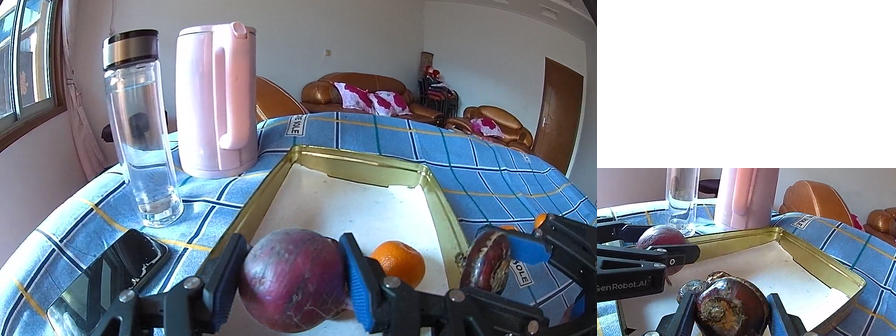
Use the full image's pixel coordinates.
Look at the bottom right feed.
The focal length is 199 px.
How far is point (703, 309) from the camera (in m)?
0.104
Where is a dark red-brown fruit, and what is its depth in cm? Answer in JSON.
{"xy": [732, 315], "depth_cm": 9.8}
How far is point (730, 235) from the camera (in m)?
0.313
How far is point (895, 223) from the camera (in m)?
1.752
